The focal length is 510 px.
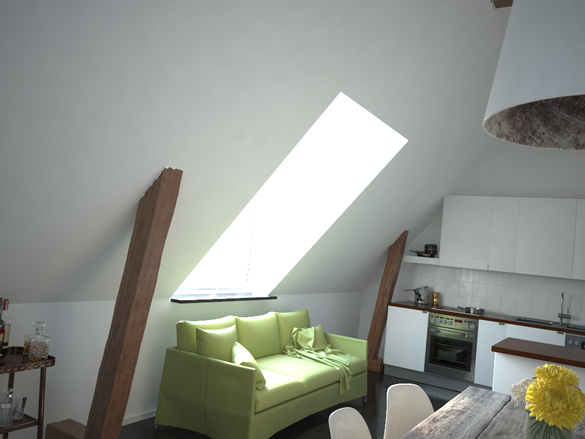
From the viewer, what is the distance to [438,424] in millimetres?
2120

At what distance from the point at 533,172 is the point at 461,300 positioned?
189cm

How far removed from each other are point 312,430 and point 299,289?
1.92 metres

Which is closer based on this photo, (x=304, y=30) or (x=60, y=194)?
(x=60, y=194)

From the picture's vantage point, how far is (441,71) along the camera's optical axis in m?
4.20

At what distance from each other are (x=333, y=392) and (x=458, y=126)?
2.93 m

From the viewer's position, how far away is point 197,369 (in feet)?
12.2

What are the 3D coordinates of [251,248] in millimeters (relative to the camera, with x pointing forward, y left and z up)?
(5453, 446, -317)

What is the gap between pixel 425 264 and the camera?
7.03m

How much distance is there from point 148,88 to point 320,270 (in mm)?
3654

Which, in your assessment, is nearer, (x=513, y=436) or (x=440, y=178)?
(x=513, y=436)

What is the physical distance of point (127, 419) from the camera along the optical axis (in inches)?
153

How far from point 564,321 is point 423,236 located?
2004 millimetres

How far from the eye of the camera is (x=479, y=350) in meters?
5.85

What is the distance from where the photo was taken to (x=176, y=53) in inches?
98.0

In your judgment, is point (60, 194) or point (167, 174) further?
point (167, 174)

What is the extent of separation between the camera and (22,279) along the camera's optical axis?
2.98 m

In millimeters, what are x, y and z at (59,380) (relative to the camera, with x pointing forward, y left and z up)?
(3380, 1553, -1073)

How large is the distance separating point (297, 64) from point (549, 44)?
5.89ft

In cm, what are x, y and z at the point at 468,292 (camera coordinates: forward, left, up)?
(669, -233, -96)

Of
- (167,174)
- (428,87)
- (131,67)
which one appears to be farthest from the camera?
(428,87)

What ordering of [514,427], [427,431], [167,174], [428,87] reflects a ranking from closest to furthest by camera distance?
[427,431]
[514,427]
[167,174]
[428,87]

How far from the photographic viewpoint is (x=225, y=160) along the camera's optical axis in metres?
3.32
